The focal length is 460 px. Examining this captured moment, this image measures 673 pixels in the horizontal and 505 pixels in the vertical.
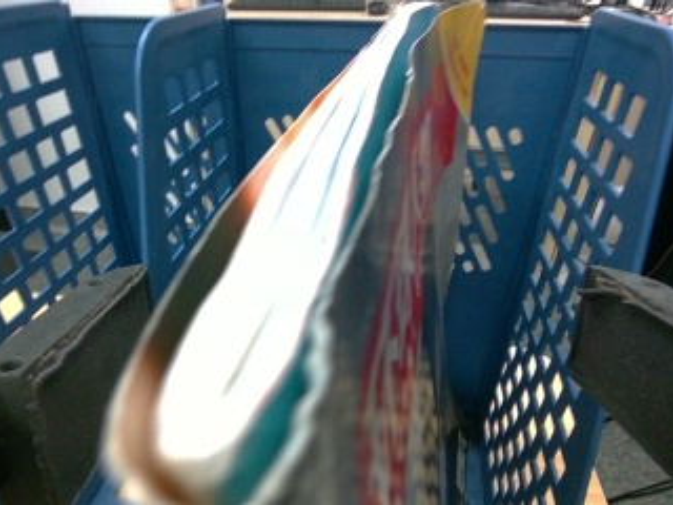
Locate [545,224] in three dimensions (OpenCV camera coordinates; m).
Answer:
(0.103, -0.014, 0.228)

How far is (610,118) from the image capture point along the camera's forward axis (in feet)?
0.565

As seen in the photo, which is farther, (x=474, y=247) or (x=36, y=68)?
(x=474, y=247)

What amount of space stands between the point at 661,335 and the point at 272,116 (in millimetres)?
203

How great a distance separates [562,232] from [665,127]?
0.077 meters

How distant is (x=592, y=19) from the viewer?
19.2 cm

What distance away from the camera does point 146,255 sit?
0.166 metres

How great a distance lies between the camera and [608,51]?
0.175m

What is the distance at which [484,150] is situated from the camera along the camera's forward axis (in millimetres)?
232

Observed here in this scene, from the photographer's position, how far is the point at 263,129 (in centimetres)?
24.2

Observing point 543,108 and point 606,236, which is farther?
point 543,108

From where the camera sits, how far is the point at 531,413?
0.737 ft

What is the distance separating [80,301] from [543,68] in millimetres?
211

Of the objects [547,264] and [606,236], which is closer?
[606,236]

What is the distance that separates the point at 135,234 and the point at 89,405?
239mm

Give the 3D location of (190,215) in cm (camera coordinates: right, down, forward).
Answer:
(-6.5, -1.6, 20.2)

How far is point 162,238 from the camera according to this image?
0.176 metres
